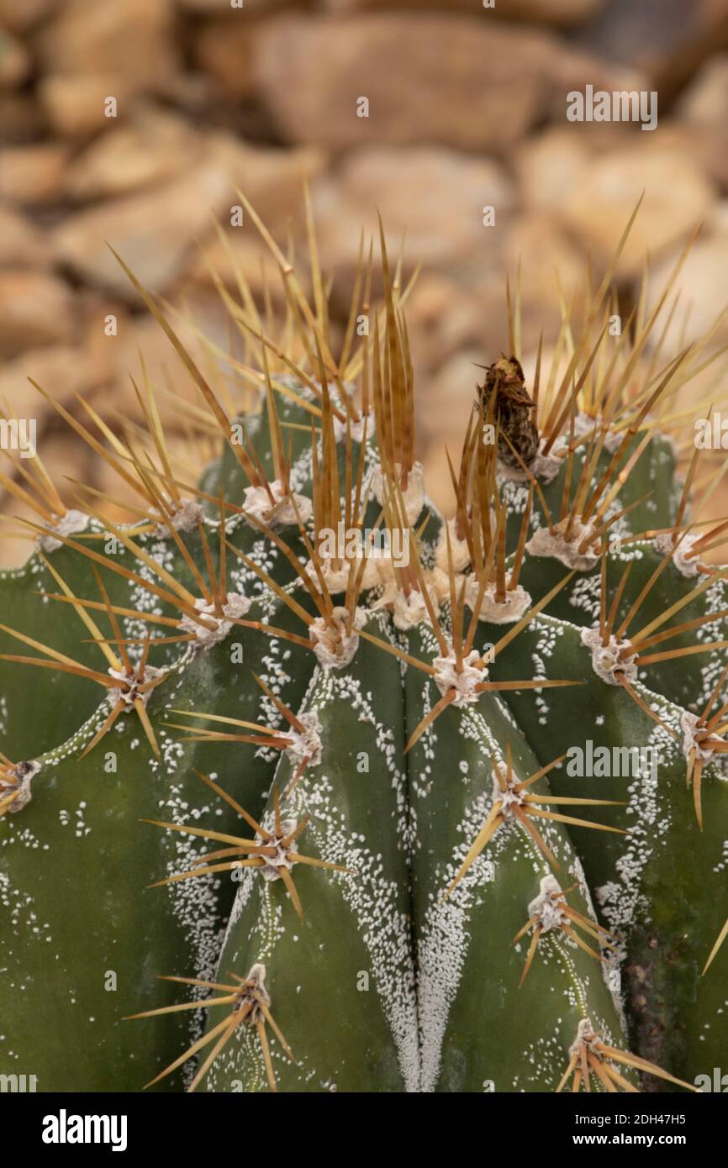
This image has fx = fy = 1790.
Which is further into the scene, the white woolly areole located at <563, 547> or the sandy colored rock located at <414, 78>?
The more distant is the sandy colored rock.
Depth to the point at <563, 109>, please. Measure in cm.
Close to 66.1cm.
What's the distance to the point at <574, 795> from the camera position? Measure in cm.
I'd say 25.7cm.
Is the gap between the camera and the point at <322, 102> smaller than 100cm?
yes
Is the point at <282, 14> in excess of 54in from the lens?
no
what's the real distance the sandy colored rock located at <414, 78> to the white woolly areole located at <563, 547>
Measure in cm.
The distance is about 42.3cm.
